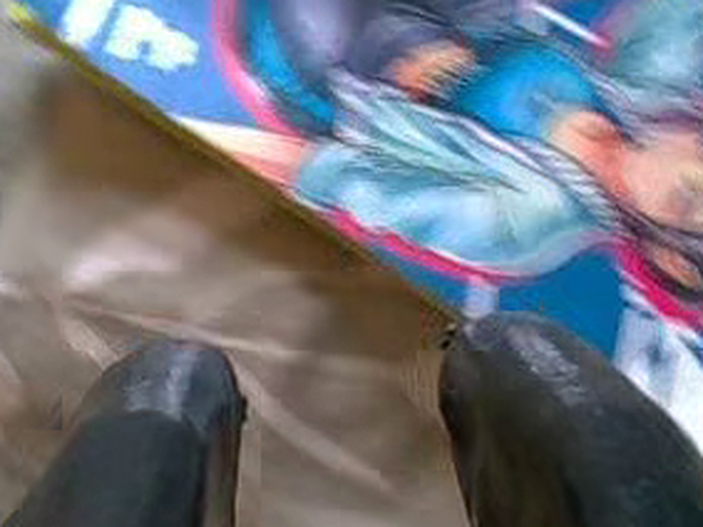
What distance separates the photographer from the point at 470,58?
0.254m

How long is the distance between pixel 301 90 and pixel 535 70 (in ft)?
0.194

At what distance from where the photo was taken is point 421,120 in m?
0.253

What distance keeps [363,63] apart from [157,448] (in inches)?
7.79

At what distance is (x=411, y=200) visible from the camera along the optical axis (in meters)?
0.248

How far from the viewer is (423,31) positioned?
0.843 feet

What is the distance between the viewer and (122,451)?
7.0 centimetres

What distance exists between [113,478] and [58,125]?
22.9cm

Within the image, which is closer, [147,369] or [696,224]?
[147,369]

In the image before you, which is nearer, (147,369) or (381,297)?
(147,369)

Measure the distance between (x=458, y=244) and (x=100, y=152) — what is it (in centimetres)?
10.5

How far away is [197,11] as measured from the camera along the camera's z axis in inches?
10.14

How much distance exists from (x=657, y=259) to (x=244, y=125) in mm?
107

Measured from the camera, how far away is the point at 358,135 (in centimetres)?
25.4

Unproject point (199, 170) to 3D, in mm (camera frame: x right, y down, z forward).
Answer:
(-42, -25, 271)

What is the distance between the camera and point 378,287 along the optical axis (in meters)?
0.264

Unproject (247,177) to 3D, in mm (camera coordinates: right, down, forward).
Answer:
(-27, -21, 250)

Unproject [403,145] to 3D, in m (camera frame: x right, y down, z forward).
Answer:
(0.012, -0.030, 0.253)

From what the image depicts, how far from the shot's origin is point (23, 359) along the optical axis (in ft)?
0.931

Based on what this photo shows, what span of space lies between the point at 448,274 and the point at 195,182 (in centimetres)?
7.7
